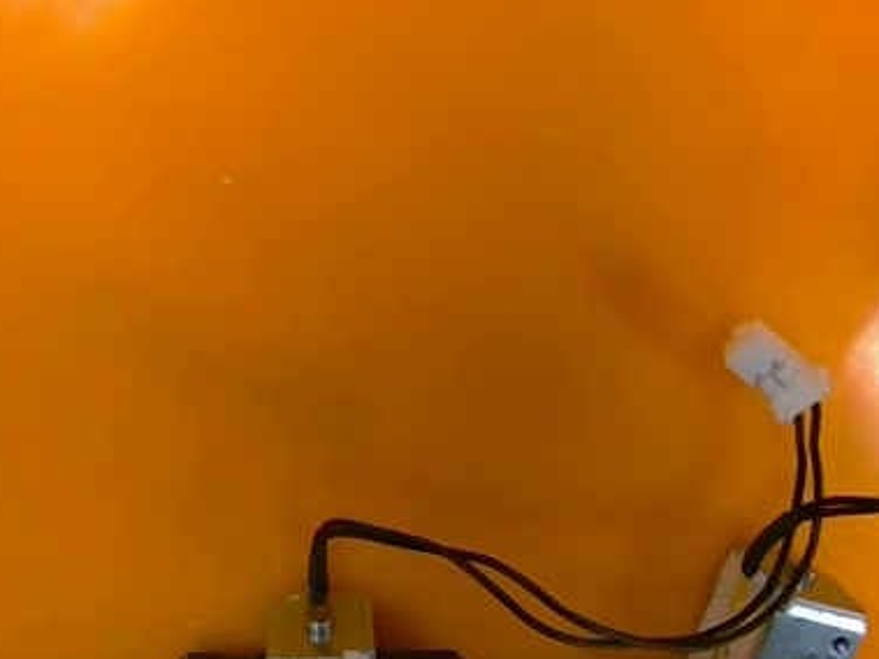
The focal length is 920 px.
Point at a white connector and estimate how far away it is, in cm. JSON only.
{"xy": [778, 372], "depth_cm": 9.0}
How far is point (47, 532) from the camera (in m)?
0.096
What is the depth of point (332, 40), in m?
0.085
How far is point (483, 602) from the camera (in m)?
0.100
